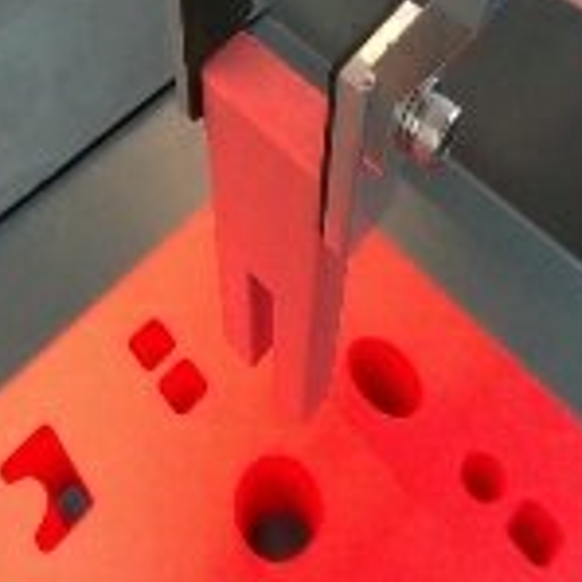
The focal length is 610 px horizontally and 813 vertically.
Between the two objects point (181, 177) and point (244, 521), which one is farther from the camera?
point (181, 177)

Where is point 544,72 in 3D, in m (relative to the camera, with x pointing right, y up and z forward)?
(0.141, 0.092, 0.347)

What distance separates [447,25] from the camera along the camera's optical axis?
0.343ft

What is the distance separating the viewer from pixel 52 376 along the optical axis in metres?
0.282

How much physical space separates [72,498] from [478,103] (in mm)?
294

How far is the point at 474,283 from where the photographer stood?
371 millimetres

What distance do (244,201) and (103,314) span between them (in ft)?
0.541

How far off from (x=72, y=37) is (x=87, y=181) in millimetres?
80

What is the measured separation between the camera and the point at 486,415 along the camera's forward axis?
27.6 cm

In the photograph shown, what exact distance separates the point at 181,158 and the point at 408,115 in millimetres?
326

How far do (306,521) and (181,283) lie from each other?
106 mm

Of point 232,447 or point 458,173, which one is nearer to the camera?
point 232,447

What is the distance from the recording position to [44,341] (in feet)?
1.136

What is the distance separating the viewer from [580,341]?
13.92 inches

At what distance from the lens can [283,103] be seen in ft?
0.457

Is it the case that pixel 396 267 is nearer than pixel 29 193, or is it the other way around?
pixel 396 267

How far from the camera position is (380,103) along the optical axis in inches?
4.16

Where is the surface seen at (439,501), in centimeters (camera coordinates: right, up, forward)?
(6.1, -6.5, 25.8)

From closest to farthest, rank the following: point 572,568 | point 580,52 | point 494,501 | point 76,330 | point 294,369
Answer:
point 294,369, point 572,568, point 494,501, point 76,330, point 580,52

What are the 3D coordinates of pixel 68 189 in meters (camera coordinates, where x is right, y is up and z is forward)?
(-0.151, 0.052, 0.401)

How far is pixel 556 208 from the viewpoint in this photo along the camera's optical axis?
377 mm

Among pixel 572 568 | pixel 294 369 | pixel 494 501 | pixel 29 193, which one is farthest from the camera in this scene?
pixel 29 193

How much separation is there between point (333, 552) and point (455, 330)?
0.101 meters
